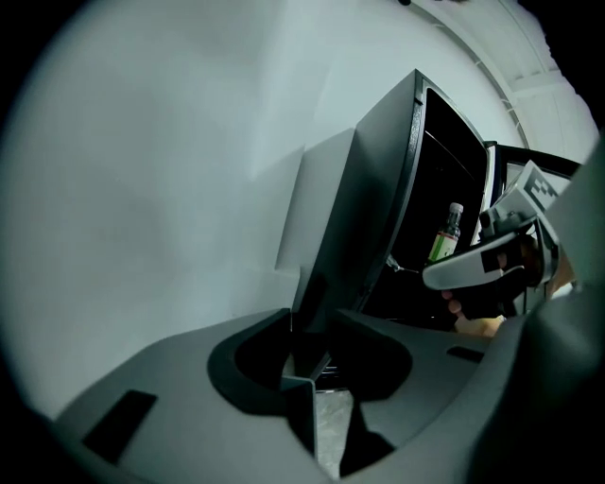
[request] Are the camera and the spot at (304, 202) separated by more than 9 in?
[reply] yes
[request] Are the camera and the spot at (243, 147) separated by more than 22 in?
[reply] no
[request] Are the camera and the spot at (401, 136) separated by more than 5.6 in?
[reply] yes
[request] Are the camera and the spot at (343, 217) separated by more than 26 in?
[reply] no
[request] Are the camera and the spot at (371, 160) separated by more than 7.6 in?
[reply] yes
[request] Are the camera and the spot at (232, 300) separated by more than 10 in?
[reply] yes
